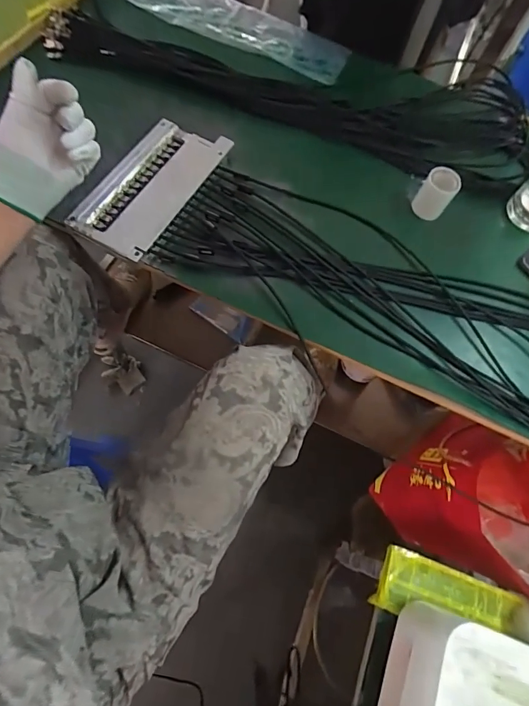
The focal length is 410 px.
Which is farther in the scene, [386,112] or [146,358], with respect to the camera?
[146,358]

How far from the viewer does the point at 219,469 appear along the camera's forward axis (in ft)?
1.376

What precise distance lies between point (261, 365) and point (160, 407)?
32.67 inches

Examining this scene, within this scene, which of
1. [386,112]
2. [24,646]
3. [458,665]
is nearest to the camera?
[24,646]

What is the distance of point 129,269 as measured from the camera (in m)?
0.901

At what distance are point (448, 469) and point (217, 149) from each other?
57.1cm

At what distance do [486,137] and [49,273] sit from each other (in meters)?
0.630

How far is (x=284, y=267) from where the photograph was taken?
498mm

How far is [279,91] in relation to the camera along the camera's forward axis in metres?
0.582

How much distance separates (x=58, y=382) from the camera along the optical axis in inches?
20.41

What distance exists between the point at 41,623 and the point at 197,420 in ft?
0.725

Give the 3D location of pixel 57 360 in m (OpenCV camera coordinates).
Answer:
(-0.262, 0.009, 0.515)

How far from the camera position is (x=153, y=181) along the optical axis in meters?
0.498

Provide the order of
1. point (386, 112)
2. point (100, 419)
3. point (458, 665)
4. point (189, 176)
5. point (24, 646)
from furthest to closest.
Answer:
point (100, 419)
point (386, 112)
point (189, 176)
point (458, 665)
point (24, 646)

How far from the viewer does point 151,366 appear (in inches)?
47.91

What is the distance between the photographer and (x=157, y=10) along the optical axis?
62.0 centimetres

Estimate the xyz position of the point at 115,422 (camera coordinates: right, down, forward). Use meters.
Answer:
(-0.427, 0.198, 1.163)

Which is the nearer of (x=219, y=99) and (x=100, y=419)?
(x=219, y=99)

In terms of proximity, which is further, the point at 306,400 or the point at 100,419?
the point at 100,419

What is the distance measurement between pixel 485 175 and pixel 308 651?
98.6 cm

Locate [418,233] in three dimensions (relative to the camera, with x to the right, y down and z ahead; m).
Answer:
(0.208, -0.161, 0.550)

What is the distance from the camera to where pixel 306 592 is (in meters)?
0.940

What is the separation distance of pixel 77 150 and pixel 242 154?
22.3cm
